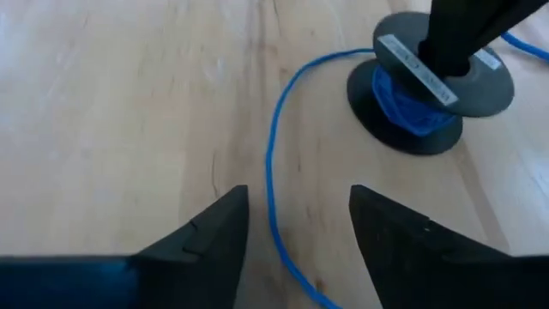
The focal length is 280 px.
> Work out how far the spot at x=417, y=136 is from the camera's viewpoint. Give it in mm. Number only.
142
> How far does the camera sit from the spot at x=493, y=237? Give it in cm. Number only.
12.3
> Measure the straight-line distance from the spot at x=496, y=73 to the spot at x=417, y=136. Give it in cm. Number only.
4.3
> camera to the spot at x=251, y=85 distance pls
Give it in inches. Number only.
5.7
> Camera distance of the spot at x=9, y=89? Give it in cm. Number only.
12.1
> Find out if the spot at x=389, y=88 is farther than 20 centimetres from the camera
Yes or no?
no
